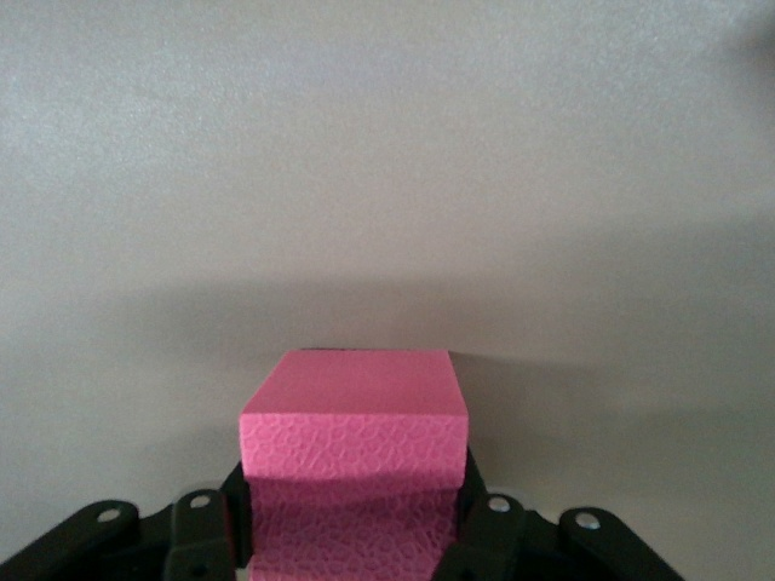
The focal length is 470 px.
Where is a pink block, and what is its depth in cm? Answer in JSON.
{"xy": [354, 436], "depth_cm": 11.9}
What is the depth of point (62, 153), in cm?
16.8
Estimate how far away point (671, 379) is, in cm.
16.1
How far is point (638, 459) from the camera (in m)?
0.17
